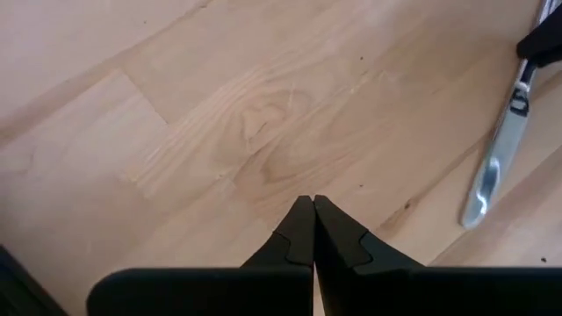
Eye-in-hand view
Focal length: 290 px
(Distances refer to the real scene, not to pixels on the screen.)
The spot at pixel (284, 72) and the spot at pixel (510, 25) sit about 17 centimetres from each other.
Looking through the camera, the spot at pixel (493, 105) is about 21 centimetres away.
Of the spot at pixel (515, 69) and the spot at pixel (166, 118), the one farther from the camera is the spot at pixel (515, 69).
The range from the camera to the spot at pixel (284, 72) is 19 centimetres.
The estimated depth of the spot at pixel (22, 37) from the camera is 17 centimetres.
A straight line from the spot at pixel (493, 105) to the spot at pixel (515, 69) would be 3 centimetres long.
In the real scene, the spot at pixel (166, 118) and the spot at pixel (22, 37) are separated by 9 centimetres, point to point.
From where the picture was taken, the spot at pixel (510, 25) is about 21 centimetres away.
